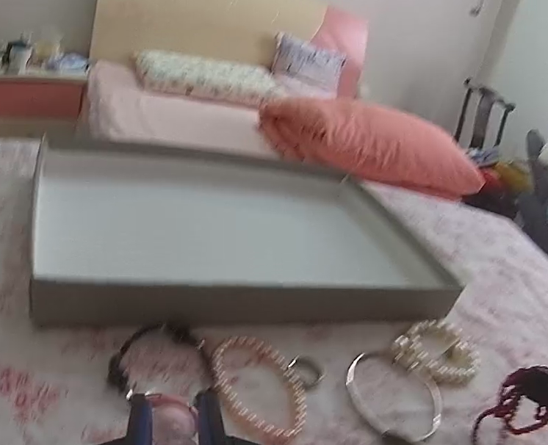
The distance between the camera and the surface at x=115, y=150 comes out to 0.40 m.
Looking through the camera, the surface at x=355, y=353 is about 0.29 m away.
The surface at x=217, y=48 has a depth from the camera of 2.22 m.
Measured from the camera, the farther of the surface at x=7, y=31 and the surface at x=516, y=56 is the surface at x=516, y=56.
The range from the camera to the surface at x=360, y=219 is 0.48 m.
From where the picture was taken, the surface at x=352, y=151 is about 1.35 m away.
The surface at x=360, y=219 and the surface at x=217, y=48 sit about 1.99 m from each other.
